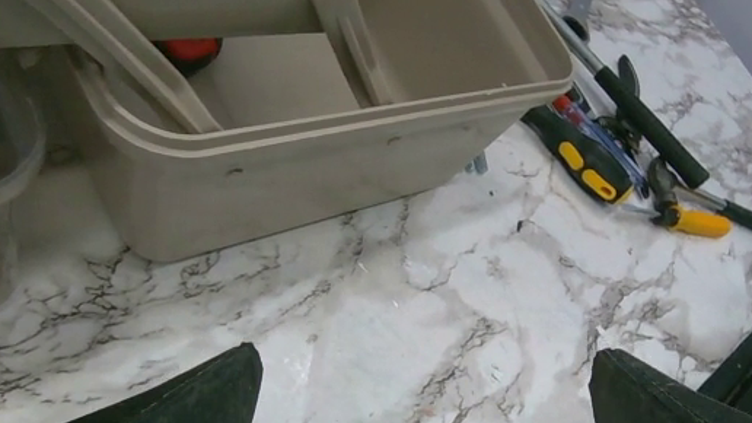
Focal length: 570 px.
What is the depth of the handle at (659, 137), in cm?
47.3
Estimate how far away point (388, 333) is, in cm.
29.7
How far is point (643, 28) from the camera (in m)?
0.598
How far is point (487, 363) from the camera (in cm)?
32.0
